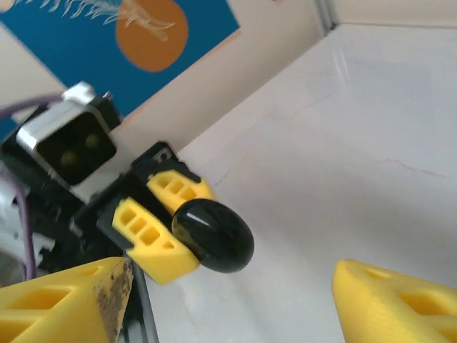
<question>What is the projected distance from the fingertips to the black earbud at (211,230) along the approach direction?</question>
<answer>0.044m</answer>
